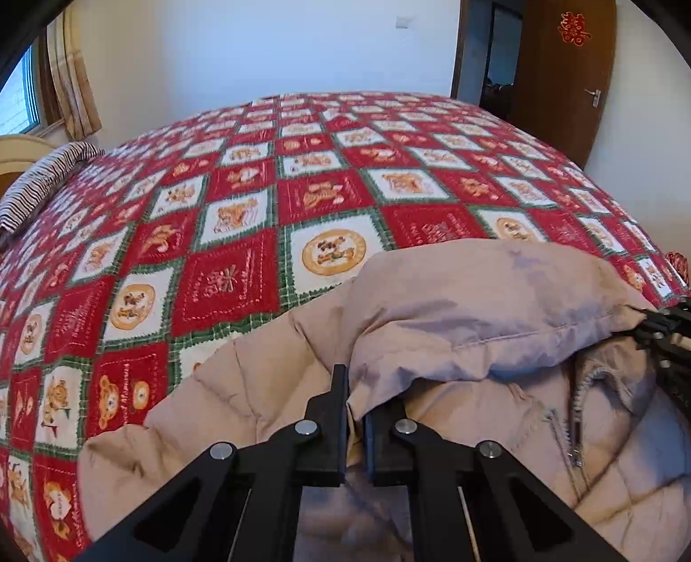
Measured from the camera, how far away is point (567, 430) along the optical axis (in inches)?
4.43

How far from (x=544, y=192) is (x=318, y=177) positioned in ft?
1.125

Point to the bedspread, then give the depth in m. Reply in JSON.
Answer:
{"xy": [241, 226], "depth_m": 0.259}

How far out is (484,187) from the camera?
0.315 metres

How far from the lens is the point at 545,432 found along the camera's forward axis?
0.364 feet

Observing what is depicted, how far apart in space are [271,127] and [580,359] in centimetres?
61.6

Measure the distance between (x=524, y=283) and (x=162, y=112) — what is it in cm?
203.3

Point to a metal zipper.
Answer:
[574, 445]

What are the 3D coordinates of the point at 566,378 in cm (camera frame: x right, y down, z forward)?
(15.0, 6.3, 13.2)

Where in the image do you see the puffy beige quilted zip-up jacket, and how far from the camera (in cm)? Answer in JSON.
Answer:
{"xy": [460, 315], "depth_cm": 10.3}

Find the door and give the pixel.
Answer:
(567, 83)

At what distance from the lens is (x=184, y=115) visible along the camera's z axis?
1.323 metres

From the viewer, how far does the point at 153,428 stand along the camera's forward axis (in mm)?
109

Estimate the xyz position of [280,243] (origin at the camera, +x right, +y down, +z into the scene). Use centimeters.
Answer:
(-5.7, -3.4, 23.7)

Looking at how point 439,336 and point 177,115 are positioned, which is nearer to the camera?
point 439,336

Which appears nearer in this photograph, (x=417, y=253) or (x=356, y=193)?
(x=417, y=253)

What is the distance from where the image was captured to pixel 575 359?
0.417 ft

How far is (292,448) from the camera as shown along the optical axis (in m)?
0.065

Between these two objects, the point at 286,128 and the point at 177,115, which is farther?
the point at 177,115

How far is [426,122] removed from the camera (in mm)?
544

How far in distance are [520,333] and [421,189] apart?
228 millimetres
